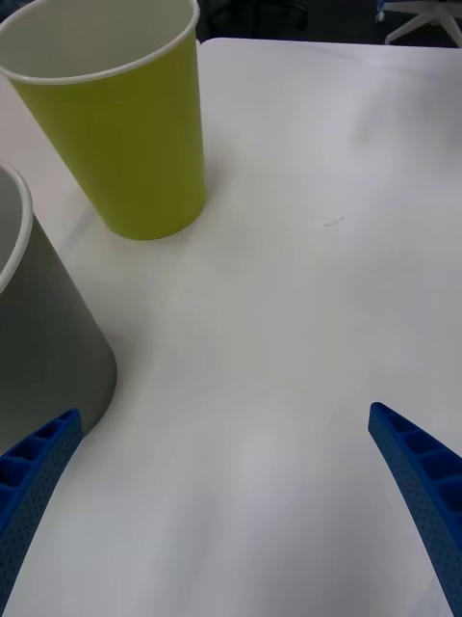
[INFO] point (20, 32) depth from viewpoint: 388 millimeters.
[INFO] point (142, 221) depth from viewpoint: 475 millimeters.
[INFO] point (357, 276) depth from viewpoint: 454 millimeters.
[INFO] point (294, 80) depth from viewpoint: 681 millimeters.
